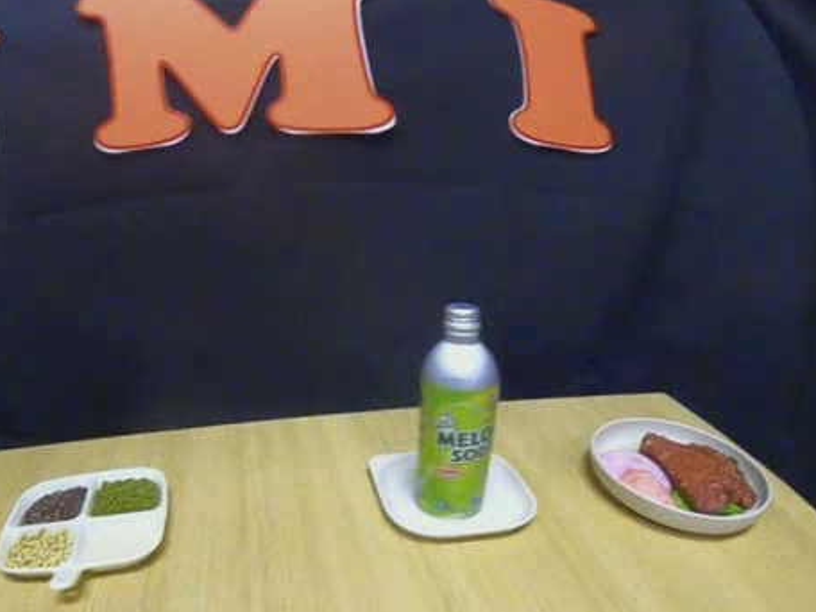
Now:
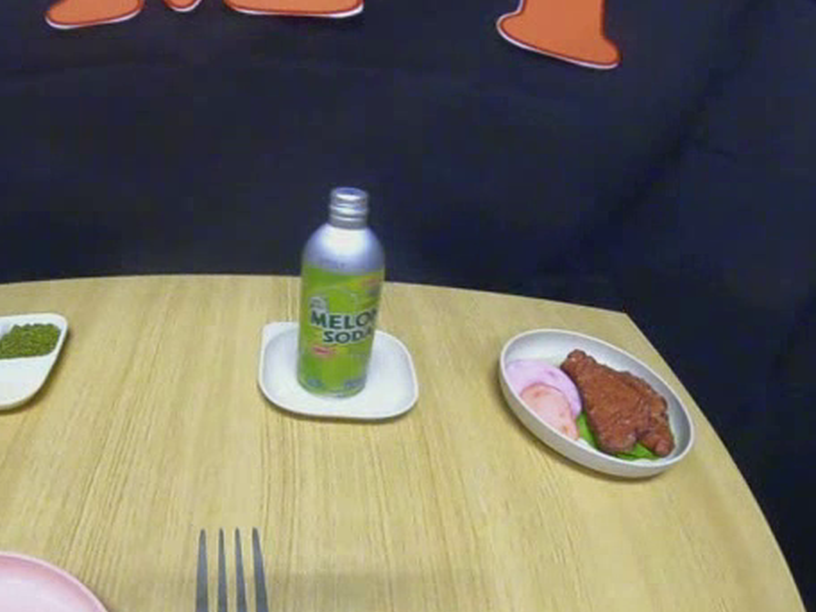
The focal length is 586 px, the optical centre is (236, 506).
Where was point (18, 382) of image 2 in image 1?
[131, 538]
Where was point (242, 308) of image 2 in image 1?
[335, 448]
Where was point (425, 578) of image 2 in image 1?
out of view
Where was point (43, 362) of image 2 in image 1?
[153, 517]
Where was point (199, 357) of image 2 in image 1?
[312, 499]
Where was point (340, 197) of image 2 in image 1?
[454, 313]
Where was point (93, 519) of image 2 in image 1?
out of view
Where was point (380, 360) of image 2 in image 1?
[491, 475]
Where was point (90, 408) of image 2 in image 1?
[219, 560]
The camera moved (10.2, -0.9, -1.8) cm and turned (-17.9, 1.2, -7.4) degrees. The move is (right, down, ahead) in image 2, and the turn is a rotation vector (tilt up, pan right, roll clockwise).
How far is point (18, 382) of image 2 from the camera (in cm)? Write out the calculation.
Match in image 1: (131, 538)
Lens distortion: too large to triangulate
Depth ≈ 47.8 cm
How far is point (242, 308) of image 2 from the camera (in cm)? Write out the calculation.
Match in image 1: (335, 448)
Lens distortion: too large to triangulate
Depth ≈ 57.7 cm
